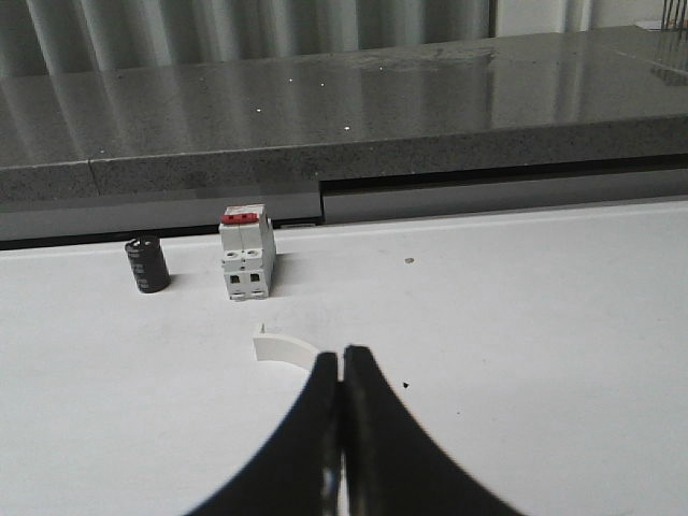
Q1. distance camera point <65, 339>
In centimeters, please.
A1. 44.8 cm

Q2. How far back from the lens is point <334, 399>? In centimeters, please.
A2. 9.1 cm

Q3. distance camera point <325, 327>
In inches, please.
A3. 16.9 in

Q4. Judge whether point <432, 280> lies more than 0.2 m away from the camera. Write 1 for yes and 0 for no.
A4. 1

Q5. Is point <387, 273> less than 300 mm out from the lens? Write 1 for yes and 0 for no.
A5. 0

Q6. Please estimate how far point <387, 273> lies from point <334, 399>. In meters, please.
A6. 0.406 m

